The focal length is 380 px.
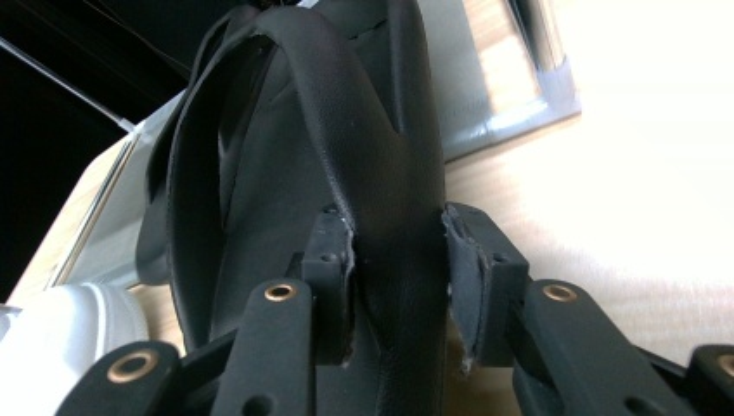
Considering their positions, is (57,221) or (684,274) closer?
(684,274)

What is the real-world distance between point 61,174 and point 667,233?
1775 millimetres

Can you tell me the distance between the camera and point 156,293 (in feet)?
0.871

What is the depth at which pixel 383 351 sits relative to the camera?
0.252ft

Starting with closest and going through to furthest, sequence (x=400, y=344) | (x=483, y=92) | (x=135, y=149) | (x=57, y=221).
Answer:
(x=400, y=344) → (x=483, y=92) → (x=135, y=149) → (x=57, y=221)

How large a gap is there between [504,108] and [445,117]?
28 mm

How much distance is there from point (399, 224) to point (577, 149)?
9.3cm

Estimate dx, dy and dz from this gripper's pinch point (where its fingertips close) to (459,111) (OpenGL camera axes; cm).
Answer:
(3.5, 5.1, -6.3)

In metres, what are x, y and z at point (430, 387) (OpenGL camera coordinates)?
(0.013, -0.038, -0.079)

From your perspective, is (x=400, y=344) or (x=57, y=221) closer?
(x=400, y=344)

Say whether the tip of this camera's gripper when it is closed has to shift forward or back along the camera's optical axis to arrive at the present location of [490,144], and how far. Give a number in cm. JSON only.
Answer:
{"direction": "forward", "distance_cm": 5.2}

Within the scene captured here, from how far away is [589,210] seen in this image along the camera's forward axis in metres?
0.127

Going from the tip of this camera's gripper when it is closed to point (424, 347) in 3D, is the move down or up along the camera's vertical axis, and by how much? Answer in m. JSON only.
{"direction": "down", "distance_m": 0.023}

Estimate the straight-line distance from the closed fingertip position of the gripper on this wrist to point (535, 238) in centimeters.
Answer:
5.5

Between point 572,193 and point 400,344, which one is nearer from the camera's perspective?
point 400,344

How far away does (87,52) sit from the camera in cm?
136.4

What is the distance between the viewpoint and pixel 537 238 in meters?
0.133

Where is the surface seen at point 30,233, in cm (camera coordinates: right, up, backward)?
(-116.3, -8.8, -129.2)

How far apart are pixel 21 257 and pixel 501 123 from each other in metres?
1.652

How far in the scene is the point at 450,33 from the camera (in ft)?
0.711

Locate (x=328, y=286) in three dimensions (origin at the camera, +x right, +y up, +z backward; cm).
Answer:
(-0.7, -1.5, -7.0)

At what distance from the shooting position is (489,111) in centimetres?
16.5

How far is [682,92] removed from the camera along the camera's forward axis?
0.129 meters

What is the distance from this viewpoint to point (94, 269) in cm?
34.4

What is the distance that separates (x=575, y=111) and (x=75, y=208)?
60.2 centimetres

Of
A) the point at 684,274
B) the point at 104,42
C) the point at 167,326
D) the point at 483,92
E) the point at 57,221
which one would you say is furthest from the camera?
the point at 104,42

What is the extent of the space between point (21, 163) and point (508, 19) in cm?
168.9
